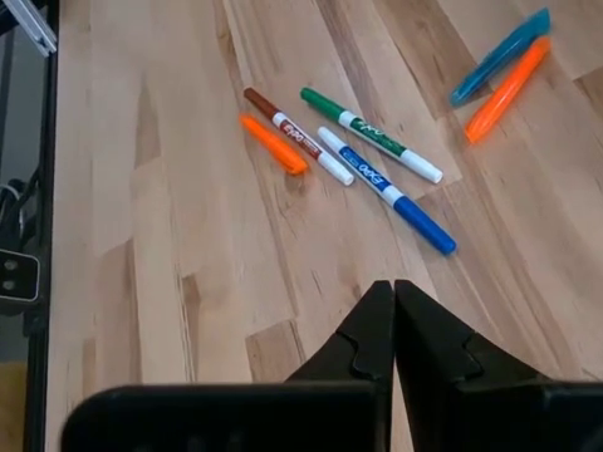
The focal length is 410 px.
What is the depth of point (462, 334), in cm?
7.2
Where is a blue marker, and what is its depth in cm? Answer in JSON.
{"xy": [406, 207], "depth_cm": 25.4}
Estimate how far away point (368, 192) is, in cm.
27.9
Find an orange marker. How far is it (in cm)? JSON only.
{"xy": [481, 123], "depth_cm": 26.0}
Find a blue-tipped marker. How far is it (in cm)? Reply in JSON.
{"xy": [534, 26], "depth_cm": 27.0}
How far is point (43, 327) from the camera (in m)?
0.34
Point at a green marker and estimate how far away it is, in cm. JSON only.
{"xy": [353, 123], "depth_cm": 29.1}
